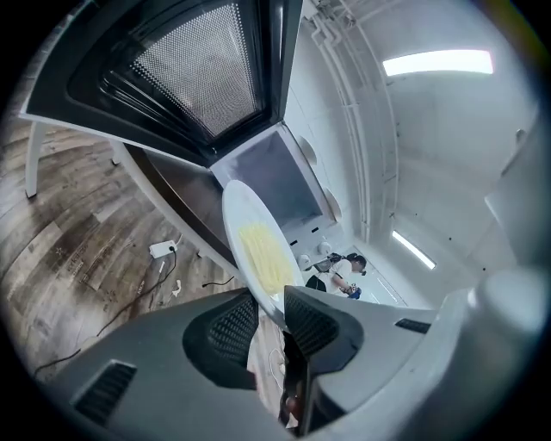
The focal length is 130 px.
Question: Which sits closer to the camera, the point at 213,279 or the point at 385,207, in this frame?
Answer: The point at 213,279

Question: Where along the depth axis is the point at 176,197, counting from the camera?
Answer: Roughly 172 mm

Question: Of the point at 373,179 and the point at 205,265, which sits deeper in the scene?
Answer: The point at 373,179

